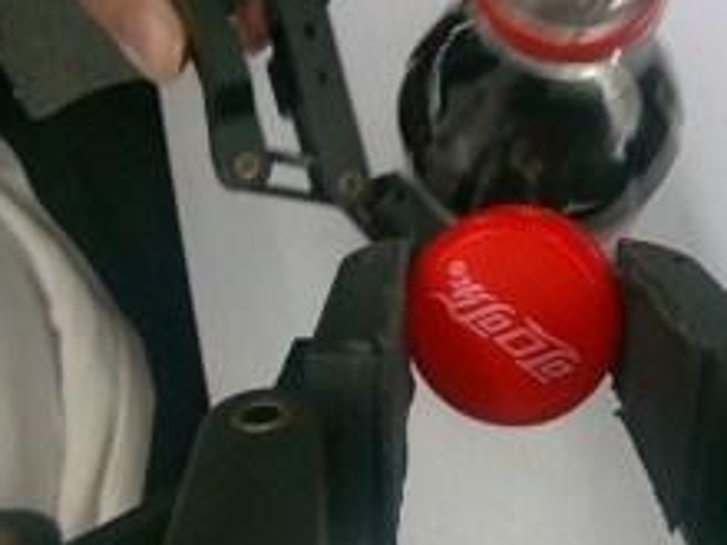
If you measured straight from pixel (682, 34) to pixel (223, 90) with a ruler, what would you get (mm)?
I get 266 mm.
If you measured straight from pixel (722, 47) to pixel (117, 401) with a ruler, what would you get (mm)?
I get 330 mm.
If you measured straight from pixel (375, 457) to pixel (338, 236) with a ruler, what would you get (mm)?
I get 254 mm.
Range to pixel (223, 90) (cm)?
About 14.8 cm.
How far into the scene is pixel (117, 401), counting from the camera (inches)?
I'd estimate 13.7 in.
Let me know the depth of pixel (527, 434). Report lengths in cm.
About 29.0 cm.
